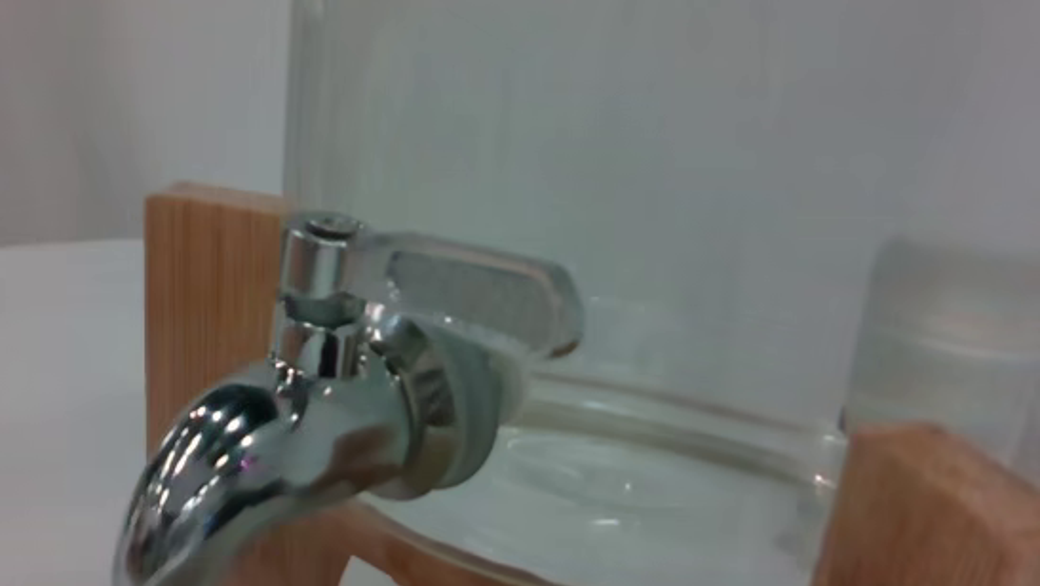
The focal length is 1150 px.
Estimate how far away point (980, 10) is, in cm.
22.8
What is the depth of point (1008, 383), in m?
0.27
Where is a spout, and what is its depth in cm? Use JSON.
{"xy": [276, 442], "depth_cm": 16.9}
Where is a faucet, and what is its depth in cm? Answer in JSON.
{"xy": [386, 385], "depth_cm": 17.9}
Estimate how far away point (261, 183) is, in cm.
63.5
